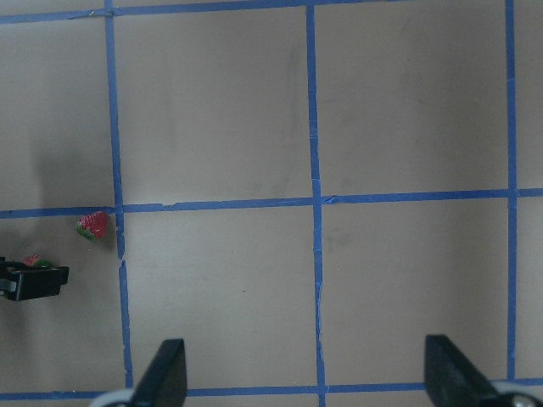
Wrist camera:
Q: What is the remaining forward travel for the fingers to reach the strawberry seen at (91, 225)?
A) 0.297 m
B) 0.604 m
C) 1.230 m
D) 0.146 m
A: A)
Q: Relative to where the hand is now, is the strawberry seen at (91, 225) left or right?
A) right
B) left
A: B)
